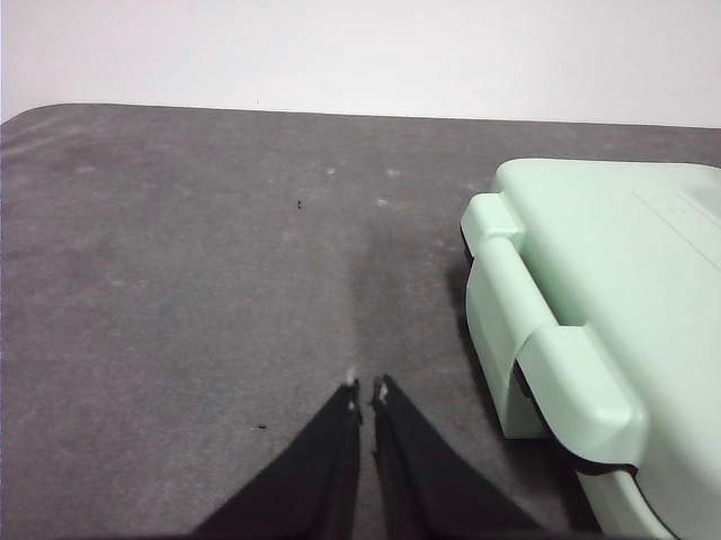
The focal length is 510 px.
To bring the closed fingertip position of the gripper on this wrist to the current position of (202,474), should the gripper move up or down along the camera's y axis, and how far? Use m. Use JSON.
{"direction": "down", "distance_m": 0.061}

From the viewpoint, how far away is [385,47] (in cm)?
64.2

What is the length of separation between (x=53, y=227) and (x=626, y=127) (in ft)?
2.29

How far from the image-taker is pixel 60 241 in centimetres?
37.9

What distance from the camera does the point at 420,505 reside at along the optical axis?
0.07 metres

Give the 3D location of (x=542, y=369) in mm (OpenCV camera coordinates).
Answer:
(68, 39, 200)

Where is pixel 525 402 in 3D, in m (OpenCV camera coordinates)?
(0.070, 0.059, 0.229)

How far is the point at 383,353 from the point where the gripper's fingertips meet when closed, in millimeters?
178

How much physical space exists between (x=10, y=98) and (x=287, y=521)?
0.76 m

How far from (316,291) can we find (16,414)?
0.18 m

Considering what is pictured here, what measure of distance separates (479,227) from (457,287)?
0.278ft

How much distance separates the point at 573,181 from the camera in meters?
0.31

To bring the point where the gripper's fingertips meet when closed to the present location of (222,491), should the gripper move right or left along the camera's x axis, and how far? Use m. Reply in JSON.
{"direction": "left", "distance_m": 0.064}

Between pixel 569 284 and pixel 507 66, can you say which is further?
pixel 507 66

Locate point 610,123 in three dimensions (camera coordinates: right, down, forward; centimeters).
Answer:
(33.9, -20.8, 72.3)

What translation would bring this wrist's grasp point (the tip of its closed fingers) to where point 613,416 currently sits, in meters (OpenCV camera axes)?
(0.081, 0.019, 0.049)

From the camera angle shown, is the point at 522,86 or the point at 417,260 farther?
the point at 522,86

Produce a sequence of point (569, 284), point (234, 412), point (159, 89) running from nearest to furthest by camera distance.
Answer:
point (569, 284) → point (234, 412) → point (159, 89)

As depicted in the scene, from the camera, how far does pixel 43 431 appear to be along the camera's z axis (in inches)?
9.48

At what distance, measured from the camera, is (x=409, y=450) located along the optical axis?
85mm

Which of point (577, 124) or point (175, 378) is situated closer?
point (175, 378)

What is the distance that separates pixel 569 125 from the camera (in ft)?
2.32

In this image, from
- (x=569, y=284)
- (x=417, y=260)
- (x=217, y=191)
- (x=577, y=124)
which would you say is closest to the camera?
(x=569, y=284)

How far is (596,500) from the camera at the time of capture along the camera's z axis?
0.20m

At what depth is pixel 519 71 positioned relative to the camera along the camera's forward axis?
673mm

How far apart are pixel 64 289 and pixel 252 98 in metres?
0.41

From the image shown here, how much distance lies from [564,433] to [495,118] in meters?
0.60
